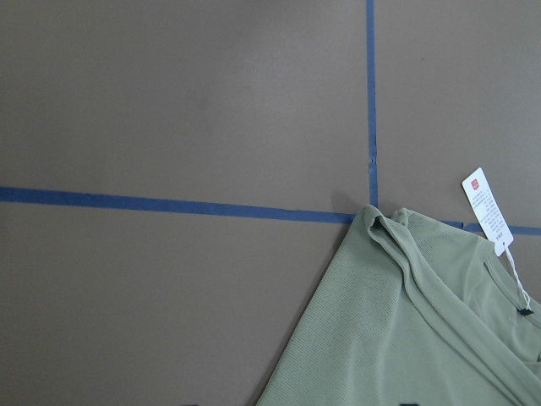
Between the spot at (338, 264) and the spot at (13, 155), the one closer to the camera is the spot at (13, 155).
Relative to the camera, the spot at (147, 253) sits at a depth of 0.293 meters.
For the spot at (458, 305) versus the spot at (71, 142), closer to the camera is the spot at (71, 142).
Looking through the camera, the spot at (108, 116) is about 0.293 meters away.
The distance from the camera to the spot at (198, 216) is 0.315 meters.
